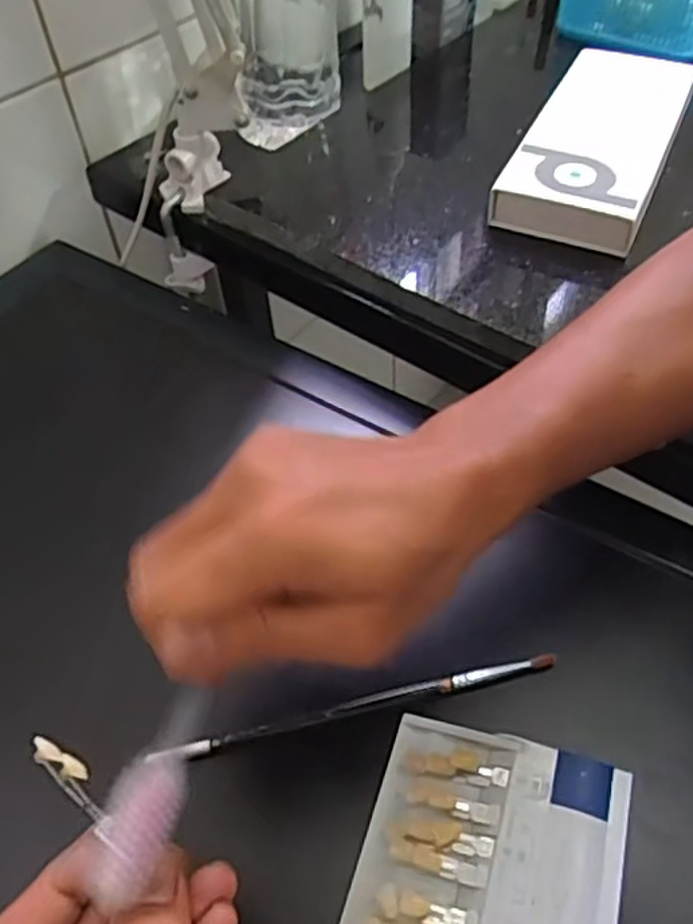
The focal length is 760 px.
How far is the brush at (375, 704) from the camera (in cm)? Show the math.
Opposite edges: (146, 755), (548, 655)
Actual size across the line of sight ~ 19.1 cm
Apparent size = sqrt((548 - 146)**2 + (755 - 655)**2) = 414 px
Distance = focal length * actual size / apparent size = 760 * 19.1 / 414 = 35.1 cm
